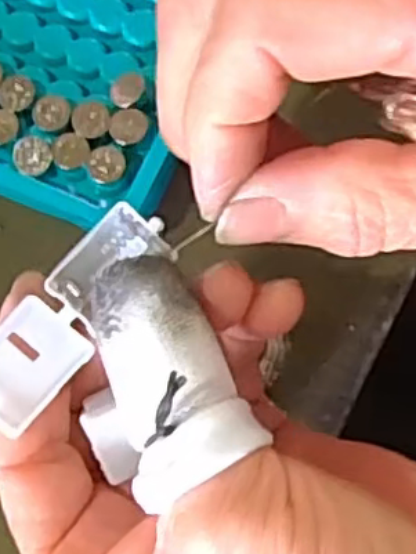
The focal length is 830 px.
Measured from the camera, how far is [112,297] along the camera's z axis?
6.66 inches

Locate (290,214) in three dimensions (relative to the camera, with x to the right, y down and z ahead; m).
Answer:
(0.016, -0.012, 0.168)

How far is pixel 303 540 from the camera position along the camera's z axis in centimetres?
15.0

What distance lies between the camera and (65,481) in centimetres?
18.1

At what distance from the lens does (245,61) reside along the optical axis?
0.485 feet

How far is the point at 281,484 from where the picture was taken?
0.155 metres

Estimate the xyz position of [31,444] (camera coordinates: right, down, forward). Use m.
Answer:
(-0.040, 0.038, 0.181)

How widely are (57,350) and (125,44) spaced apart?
119mm

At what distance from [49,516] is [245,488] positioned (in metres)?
0.049

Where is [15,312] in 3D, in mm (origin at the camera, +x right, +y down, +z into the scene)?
(-42, 8, 176)

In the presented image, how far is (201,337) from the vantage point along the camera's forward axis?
0.556 ft

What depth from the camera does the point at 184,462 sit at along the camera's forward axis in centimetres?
15.5

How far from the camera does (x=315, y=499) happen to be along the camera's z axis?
155mm

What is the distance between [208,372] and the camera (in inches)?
6.48
